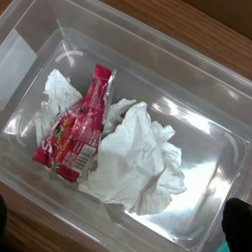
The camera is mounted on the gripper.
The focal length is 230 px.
**Question:** How far is the crumpled napkin at (135, 161) from the end of the gripper fingers?
[1] 17.2 centimetres [2] 7.8 centimetres
**Answer:** [1] 17.2 centimetres

**Question:** How far is the fingertip position from the red wrapper at (74, 130)?
[1] 4.3 centimetres [2] 8.8 centimetres [3] 18.1 centimetres [4] 2.1 centimetres
**Answer:** [3] 18.1 centimetres

